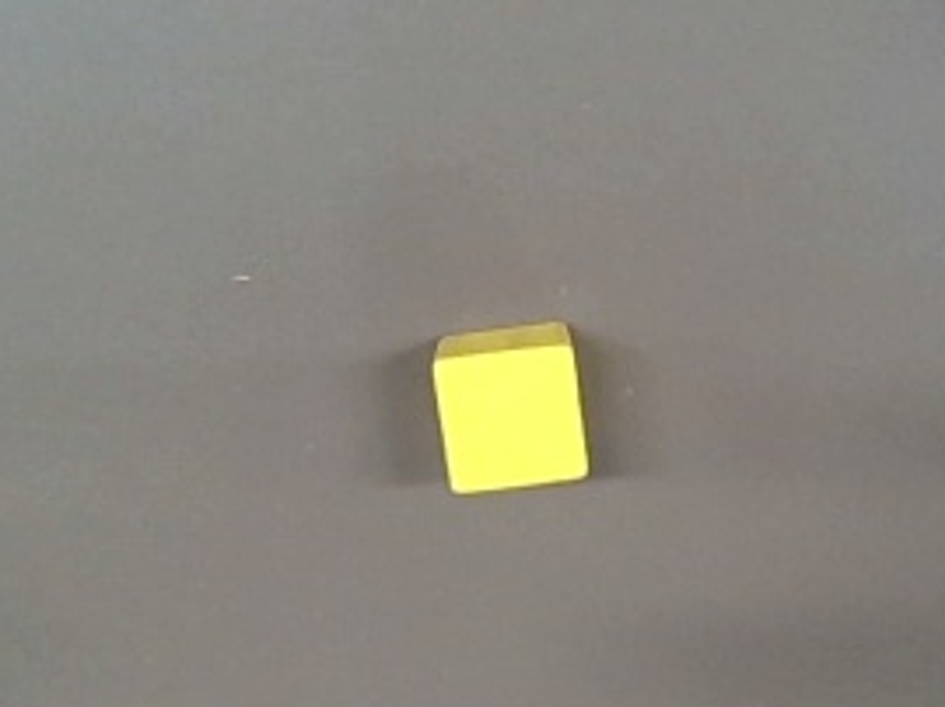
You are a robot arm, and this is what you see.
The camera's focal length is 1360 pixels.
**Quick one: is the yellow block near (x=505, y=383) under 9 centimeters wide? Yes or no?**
yes

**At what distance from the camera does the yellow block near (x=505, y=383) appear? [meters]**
about 0.472 meters

